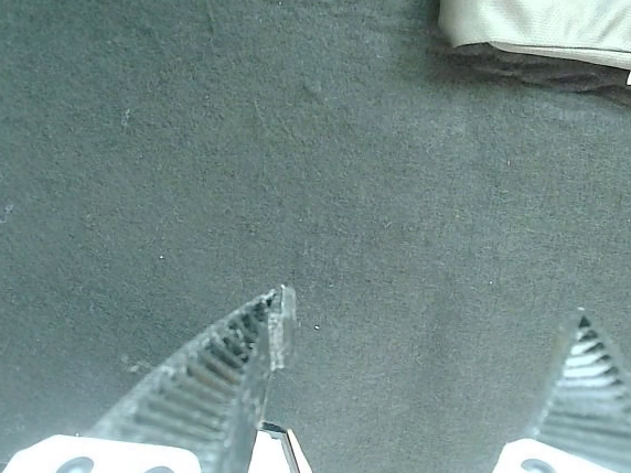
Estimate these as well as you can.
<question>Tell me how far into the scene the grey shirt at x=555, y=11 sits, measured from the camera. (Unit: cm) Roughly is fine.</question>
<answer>21 cm</answer>
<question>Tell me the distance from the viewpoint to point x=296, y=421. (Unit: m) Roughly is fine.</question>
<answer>0.27 m</answer>
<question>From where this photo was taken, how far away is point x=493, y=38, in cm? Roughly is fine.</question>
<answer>21 cm</answer>
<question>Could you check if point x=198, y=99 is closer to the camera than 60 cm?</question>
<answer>yes</answer>
